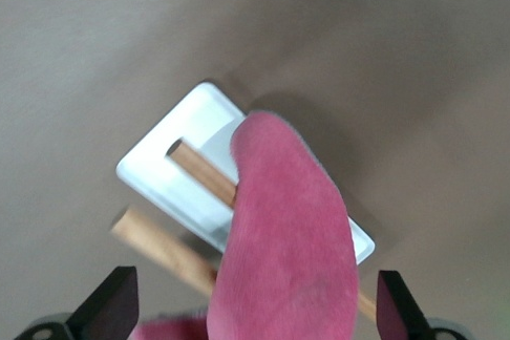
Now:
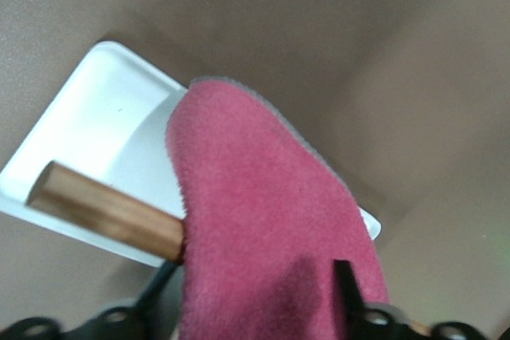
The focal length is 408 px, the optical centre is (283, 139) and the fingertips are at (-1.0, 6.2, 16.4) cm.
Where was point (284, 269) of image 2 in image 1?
[290, 227]
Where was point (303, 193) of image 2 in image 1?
[309, 188]
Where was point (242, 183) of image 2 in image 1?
[273, 172]
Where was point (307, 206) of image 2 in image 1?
[311, 196]
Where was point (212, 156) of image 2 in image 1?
[257, 154]
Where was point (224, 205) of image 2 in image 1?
[260, 181]
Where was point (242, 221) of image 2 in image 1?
[269, 193]
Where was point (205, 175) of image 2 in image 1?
[251, 164]
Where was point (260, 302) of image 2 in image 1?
[277, 240]
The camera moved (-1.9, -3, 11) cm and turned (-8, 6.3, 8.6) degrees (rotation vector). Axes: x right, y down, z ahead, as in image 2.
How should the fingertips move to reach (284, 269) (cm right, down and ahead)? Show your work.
In image 1: (290, 227)
Lens distortion: small
Without the rotation = (290, 227) rotated by (8, -6.3, -8.6) degrees = (254, 170)
Disparity in y = 170 - 269 = -99 px
Pixels from centre = 170 - 139 = 31 px
Depth = (focal length × move down - pixels from centre × move ahead) / disparity = (408 × (-3) - 31 × 11) / (-99) = (-1224 - 341) / (-99) = -1565 / (-99) = 15.8 cm
Right of the camera = (x - centre x) × depth / focal length = (284 - 283) × 15.8 / 408 = 0.0 cm
Down from the camera = (y - centre y) × depth / focal length = (269 - 139) × 15.8 / 408 = 5.0 cm
From the fingertips = (right, down, depth) - fingertips = (0.0, 5.0, 15.8) - (-1.0, 6.2, 16.4) = (1.0, -1.2, -0.6) cm
If I closed now, would that point be between the fingertips? maybe
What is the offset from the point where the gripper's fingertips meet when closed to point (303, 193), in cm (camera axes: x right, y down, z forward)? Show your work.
In image 1: (309, 188)
Lens distortion: small
Without the rotation = (309, 188) rotated by (8, -6.3, -8.6) degrees = (267, 130)
Disparity in y = 130 - 193 = -63 px
Pixels from centre = 130 - 139 = -9 px
Depth = (focal length × move down - pixels from centre × move ahead) / disparity = (408 × (-3) - (-9) × 11) / (-63) = (-1224 - (-99)) / (-63) = -1125 / (-63) = 17.9 cm
Right of the camera = (x - centre x) × depth / focal length = (303 - 283) × 17.9 / 408 = 0.9 cm
Down from the camera = (y - centre y) × depth / focal length = (193 - 139) × 17.9 / 408 = 2.4 cm
From the fingertips = (right, down, depth) - fingertips = (0.9, 2.4, 17.9) - (-1.0, 6.2, 16.4) = (1.9, -3.8, 1.5) cm
If I closed now, would that point be between the fingertips? no
